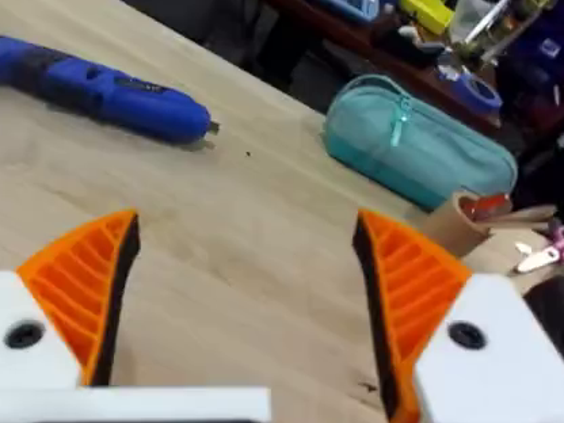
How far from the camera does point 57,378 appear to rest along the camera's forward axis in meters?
0.106

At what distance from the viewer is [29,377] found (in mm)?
105

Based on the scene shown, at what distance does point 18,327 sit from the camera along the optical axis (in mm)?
118

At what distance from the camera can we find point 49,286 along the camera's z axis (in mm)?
137

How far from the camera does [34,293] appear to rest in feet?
0.432

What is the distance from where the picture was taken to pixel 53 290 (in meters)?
0.135
